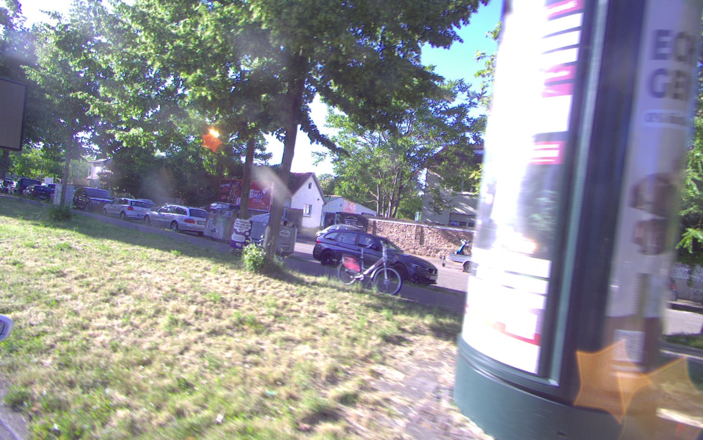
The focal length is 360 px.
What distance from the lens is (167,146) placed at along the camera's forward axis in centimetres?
888

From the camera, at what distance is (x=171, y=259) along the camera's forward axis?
8.62 metres

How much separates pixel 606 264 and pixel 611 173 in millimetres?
593

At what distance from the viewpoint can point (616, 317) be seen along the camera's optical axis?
246cm

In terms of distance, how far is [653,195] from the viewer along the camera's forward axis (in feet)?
8.00

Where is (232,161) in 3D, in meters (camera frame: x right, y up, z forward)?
(-12.69, 6.89, 37.91)

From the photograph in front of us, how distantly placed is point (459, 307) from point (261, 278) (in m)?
4.26

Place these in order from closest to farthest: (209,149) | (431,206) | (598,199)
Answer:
(598,199) → (209,149) → (431,206)

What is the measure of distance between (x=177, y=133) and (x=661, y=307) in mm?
10291

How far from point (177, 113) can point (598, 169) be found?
7919 mm

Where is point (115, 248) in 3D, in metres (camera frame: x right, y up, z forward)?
(-6.00, -0.44, 9.14)

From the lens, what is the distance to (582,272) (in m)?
2.46

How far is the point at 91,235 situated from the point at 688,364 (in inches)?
557

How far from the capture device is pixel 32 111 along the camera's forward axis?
17233mm

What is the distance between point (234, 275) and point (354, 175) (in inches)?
899

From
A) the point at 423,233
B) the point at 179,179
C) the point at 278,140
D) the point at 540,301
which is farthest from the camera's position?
the point at 179,179

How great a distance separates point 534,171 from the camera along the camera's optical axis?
106 inches

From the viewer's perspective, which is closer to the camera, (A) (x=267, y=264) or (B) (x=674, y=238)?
(B) (x=674, y=238)

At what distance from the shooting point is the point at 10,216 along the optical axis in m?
13.5

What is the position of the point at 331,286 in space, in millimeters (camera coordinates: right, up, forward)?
(-464, -1164, 7799)

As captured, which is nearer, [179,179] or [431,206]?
[431,206]

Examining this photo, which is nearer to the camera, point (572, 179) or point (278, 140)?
point (572, 179)

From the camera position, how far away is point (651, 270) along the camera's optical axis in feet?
8.06
